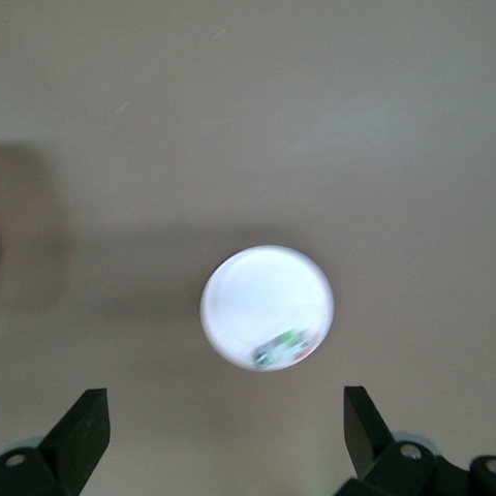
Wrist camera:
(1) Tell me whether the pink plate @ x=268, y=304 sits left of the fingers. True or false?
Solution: false
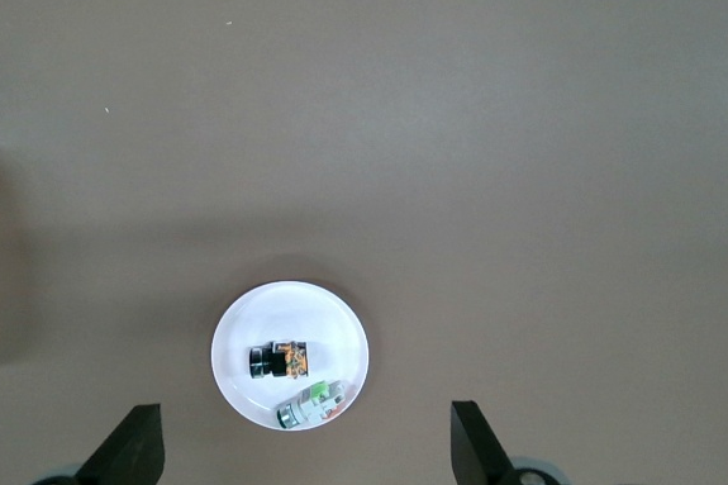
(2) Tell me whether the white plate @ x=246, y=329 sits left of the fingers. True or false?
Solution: true
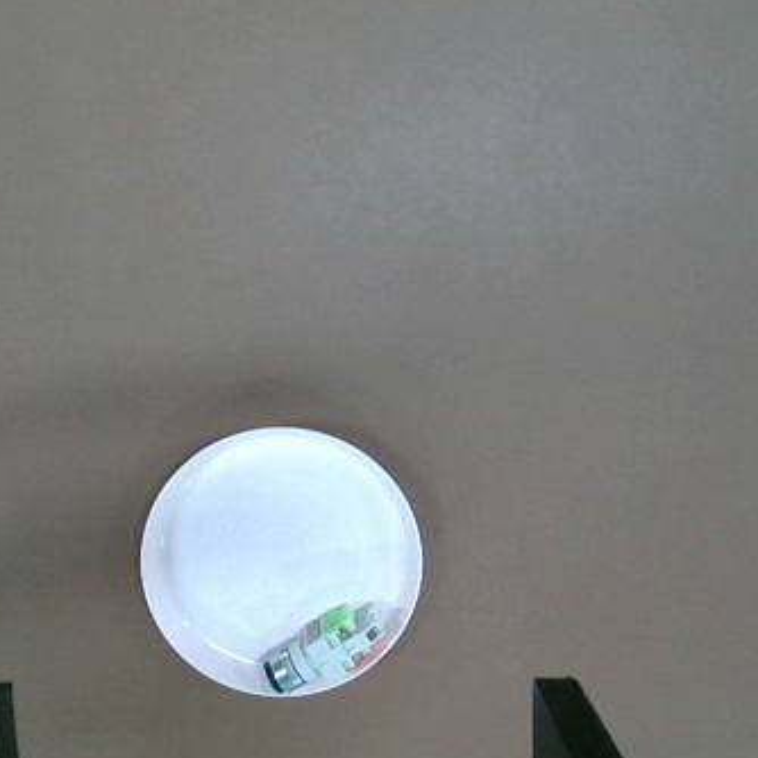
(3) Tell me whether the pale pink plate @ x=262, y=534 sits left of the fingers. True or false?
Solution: true
